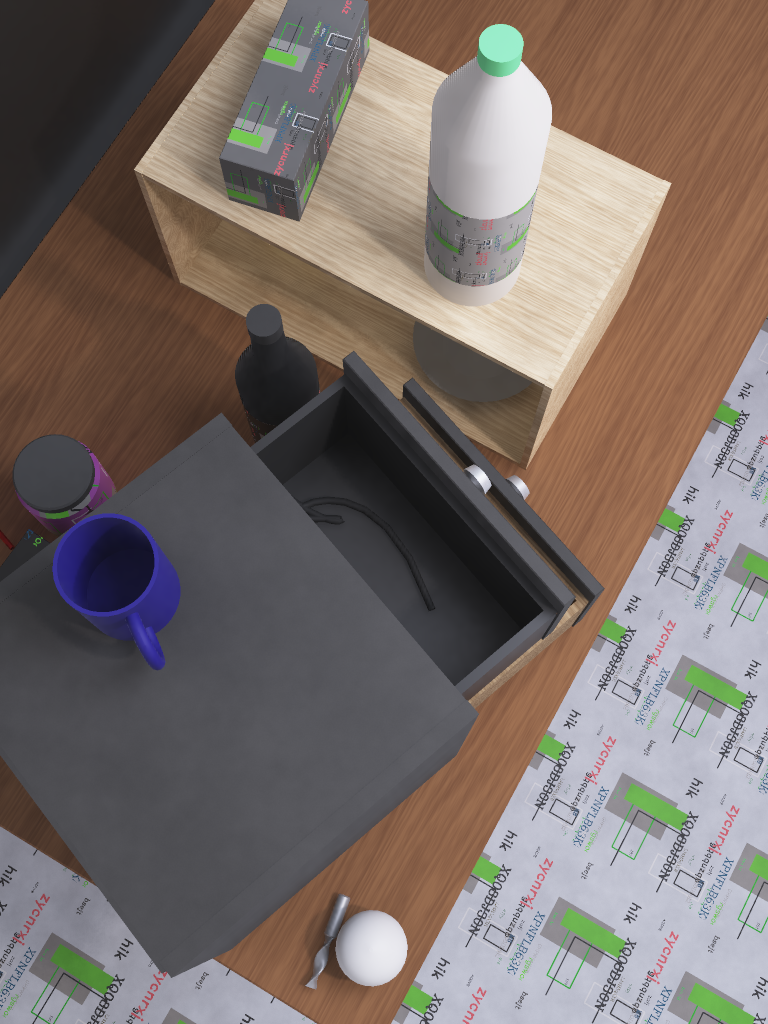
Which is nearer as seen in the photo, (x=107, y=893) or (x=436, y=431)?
(x=107, y=893)

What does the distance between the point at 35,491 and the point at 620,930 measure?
3.962ft

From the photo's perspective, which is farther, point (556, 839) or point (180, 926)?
point (556, 839)

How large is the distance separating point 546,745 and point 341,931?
0.908 metres

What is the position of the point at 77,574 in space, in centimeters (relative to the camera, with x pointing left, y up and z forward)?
(22.3, -4.6, 90.6)

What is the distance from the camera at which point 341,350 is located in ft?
4.422

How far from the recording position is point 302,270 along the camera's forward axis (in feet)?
4.511

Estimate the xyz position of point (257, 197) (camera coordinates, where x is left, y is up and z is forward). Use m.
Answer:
(0.115, 0.285, 1.126)

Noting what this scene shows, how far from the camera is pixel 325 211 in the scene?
1146 mm

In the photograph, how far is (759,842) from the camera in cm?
195.8

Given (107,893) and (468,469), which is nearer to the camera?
(107,893)

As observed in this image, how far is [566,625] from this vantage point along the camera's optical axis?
46.96 inches

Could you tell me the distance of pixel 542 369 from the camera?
1101 mm

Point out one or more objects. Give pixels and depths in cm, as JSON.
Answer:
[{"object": "jar", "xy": [60, 481], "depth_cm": 120.5}, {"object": "ball", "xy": [371, 948], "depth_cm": 112.1}]

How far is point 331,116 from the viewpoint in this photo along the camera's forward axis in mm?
1131

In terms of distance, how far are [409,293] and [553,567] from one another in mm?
284

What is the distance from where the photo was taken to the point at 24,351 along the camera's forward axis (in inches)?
53.47

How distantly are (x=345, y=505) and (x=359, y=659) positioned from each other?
22.6cm
